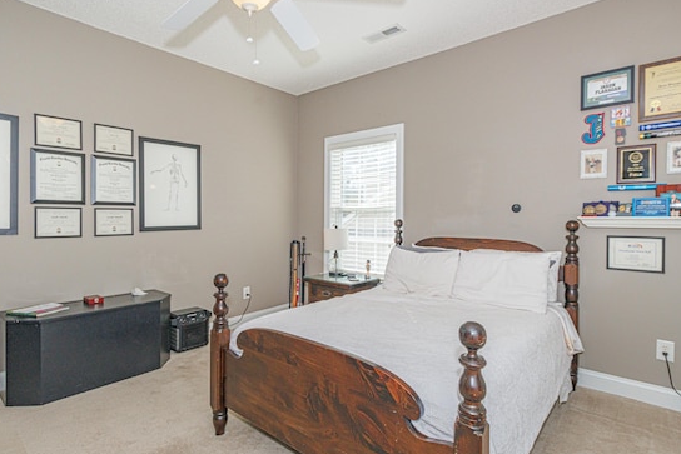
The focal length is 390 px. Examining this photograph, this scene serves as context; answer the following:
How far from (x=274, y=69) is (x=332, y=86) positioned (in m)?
0.75

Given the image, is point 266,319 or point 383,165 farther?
point 383,165

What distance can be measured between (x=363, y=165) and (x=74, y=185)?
105 inches

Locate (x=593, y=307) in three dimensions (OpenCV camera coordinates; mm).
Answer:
(1850, 585, 2838)

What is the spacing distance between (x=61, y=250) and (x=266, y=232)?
2.03 m

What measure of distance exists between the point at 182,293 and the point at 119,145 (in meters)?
1.49

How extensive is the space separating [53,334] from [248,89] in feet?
9.91

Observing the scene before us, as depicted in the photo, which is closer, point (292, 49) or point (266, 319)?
point (266, 319)

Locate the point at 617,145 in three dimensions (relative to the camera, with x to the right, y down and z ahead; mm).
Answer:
(1940, -570, 2729)

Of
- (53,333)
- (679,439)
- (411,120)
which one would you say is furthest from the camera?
(411,120)

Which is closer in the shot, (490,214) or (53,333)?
(53,333)

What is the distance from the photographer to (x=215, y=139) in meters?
4.06

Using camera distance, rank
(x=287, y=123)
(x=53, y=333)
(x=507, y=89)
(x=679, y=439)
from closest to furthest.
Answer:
(x=679, y=439) → (x=53, y=333) → (x=507, y=89) → (x=287, y=123)

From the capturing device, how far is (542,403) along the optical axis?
1928mm

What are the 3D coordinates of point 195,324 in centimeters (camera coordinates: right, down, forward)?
(-137, 92, 364)

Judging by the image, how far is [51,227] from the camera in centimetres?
298

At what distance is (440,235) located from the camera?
11.8 feet

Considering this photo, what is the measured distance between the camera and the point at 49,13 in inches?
115

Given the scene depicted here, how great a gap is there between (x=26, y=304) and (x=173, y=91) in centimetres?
219

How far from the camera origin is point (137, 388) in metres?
2.80

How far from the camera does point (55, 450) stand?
6.69 ft

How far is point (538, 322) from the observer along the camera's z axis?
88.4 inches

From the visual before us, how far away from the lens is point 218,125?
4084 mm
